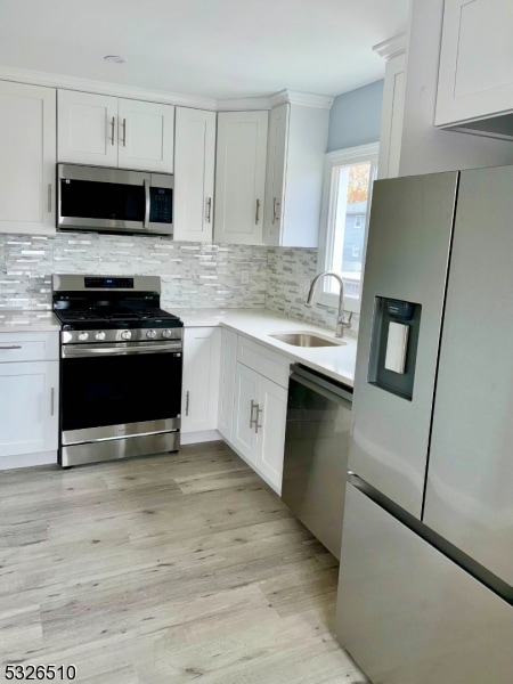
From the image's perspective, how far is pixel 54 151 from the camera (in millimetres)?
3338

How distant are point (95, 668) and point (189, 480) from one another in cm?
147

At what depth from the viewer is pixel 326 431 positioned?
2.40 metres

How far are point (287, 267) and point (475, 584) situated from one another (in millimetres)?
2962

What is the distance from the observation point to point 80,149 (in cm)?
339

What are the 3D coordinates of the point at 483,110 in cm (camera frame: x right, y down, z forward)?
(63, -64, 151)

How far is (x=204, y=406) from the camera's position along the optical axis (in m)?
3.73

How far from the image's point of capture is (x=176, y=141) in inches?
143

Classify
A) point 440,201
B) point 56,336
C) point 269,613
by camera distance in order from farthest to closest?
1. point 56,336
2. point 269,613
3. point 440,201

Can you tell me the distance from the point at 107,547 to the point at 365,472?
1.42m

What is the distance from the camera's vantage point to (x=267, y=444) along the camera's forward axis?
3.04 metres

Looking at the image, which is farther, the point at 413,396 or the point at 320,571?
the point at 320,571

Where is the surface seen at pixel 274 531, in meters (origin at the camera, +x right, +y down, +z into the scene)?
(0.09, 0.96, 2.77)

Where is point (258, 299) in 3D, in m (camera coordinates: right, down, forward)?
(0.01, -0.34, 4.38)

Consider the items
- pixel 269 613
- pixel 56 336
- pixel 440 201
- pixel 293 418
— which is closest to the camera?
pixel 440 201

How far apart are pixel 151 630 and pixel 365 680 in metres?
0.79

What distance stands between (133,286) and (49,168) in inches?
36.8

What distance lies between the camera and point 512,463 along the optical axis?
1259mm

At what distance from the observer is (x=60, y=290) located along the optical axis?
3629 mm

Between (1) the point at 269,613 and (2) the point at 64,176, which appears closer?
(1) the point at 269,613

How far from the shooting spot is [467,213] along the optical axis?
4.45 feet

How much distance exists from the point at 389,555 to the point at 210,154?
2934 mm

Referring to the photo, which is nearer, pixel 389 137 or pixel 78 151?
pixel 389 137
